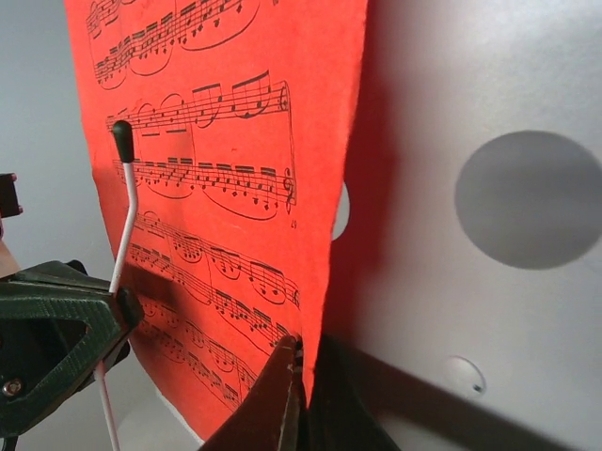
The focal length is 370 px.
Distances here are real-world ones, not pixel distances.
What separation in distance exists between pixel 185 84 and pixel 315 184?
0.067 meters

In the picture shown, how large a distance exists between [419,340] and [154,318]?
0.527 ft

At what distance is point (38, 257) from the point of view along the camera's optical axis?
1.809 ft

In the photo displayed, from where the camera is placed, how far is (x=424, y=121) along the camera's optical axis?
61mm

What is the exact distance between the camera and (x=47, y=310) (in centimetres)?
14.8

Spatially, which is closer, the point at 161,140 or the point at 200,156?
the point at 200,156

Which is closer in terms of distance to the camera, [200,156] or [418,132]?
[418,132]

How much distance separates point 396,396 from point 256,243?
0.055 m

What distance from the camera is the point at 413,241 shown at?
0.222 feet

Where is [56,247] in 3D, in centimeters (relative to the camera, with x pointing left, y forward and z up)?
(37.7, 56.3, -3.7)

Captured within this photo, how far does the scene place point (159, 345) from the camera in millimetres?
198

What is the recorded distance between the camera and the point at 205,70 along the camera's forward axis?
0.359 feet

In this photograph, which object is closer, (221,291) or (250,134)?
(250,134)

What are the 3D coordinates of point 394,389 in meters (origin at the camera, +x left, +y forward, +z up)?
(-0.021, 0.081, -0.037)

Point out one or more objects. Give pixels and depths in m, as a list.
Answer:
- perforated tray (470, 282): 0.061 m

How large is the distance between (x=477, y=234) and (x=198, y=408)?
0.171m

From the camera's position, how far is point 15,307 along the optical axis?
14.8 centimetres

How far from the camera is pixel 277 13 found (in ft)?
0.273
